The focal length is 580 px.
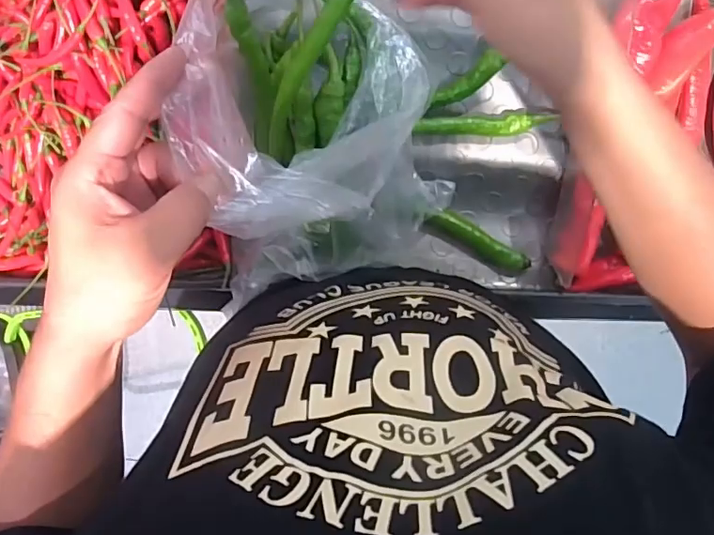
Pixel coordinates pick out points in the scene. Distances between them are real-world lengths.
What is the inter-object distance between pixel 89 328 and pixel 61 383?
0.043 meters

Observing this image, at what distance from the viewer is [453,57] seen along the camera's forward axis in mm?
479

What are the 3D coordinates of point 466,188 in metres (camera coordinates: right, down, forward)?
(0.103, -0.075, 0.540)

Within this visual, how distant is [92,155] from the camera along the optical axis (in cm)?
25.7

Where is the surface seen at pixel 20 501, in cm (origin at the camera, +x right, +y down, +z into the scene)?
(-20.9, 14.3, 29.4)

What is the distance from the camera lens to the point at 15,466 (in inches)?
11.58

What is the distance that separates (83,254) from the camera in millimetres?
257

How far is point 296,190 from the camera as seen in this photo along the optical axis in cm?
32.8

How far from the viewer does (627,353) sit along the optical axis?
140.9 centimetres

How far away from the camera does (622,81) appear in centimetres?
26.7

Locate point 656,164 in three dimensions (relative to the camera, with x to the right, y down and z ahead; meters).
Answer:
(0.159, -0.057, 0.277)

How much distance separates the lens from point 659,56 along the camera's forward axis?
1.364ft

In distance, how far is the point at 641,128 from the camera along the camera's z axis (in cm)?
27.2
